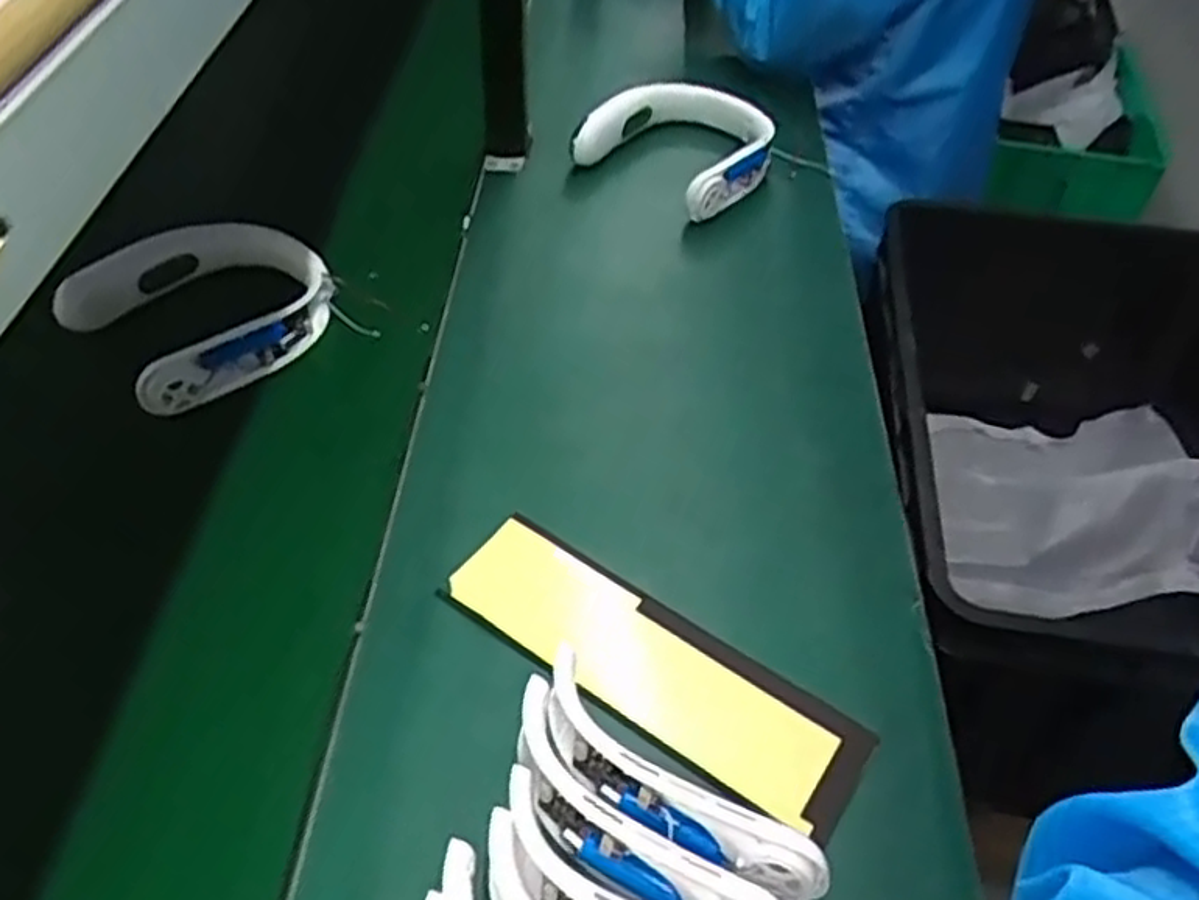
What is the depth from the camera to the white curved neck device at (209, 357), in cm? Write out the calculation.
Opposite edges: (76, 331), (289, 234)
Real size across the view ~ 20.7 cm
Size in pixels = sqrt((289 - 76)**2 + (331 - 234)**2) = 234 px
Focal length ~ 940 px
Depth = focal length * real size / size in pixels = 940 * 20.7 / 234 = 83.2 cm
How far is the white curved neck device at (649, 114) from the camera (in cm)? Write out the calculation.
Opposite edges: (599, 104), (760, 184)
Real size across the view ~ 20.0 cm
Size in pixels = sqrt((760 - 599)**2 + (184 - 104)**2) = 180 px
Depth = focal length * real size / size in pixels = 940 * 20.0 / 180 = 104.4 cm
